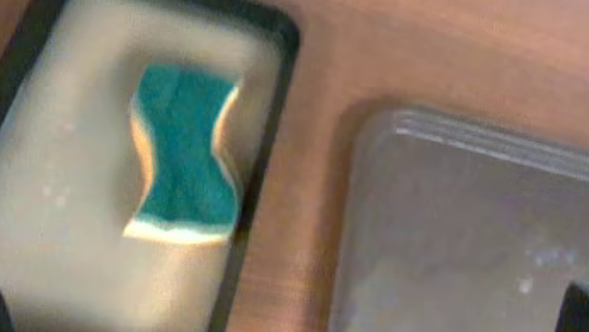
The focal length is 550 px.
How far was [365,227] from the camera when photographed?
403 mm

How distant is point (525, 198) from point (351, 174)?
0.14m

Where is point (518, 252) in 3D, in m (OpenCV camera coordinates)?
(0.168, 0.065, 0.422)

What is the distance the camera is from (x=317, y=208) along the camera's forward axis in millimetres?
401

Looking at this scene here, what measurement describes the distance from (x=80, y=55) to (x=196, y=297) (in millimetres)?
193

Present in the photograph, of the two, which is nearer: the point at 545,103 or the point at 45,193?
the point at 45,193

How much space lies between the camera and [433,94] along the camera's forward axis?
0.45m

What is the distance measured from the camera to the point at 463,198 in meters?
0.43

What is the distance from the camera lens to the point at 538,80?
481 mm

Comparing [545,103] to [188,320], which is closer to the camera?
[188,320]

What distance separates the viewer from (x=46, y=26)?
0.39 metres

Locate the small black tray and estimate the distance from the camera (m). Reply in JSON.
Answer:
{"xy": [273, 26], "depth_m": 0.422}

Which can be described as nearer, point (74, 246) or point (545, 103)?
point (74, 246)

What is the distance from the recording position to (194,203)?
0.35 m

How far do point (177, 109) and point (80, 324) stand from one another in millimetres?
146

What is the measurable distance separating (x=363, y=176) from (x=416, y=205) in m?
0.04

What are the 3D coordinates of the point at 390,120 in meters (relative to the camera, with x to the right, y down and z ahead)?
(0.075, -0.036, 0.431)

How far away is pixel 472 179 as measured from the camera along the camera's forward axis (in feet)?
1.42
